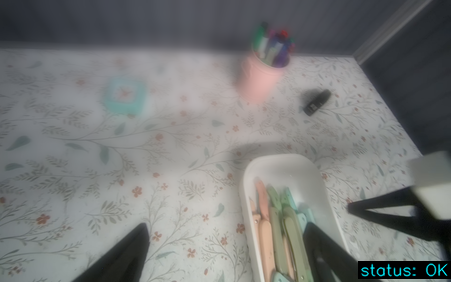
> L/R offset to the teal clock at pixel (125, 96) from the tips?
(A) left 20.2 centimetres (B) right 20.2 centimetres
(A) left 20.2 centimetres
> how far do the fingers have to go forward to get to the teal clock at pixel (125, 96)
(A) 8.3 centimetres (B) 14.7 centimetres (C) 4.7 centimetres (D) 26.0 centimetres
(D) 26.0 centimetres
